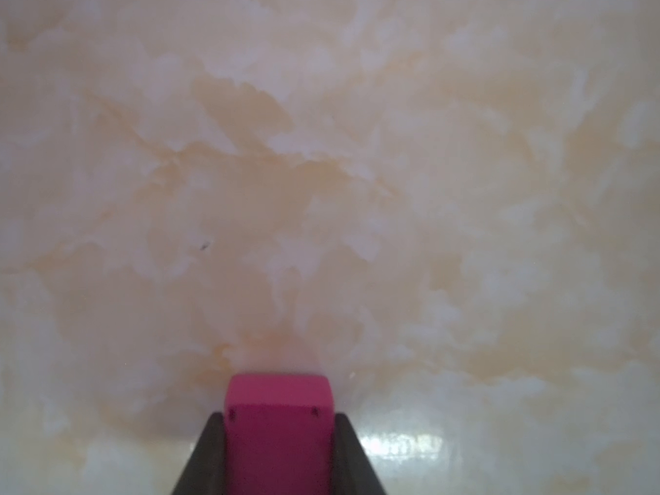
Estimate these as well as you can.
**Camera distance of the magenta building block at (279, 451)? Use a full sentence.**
The z-distance from the camera to the magenta building block at (279, 451) is 78 mm.

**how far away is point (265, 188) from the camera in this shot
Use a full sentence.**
As far as I can tell, point (265, 188) is 92 mm from the camera.

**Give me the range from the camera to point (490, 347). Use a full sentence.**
The estimated depth of point (490, 347) from the camera is 106 mm.

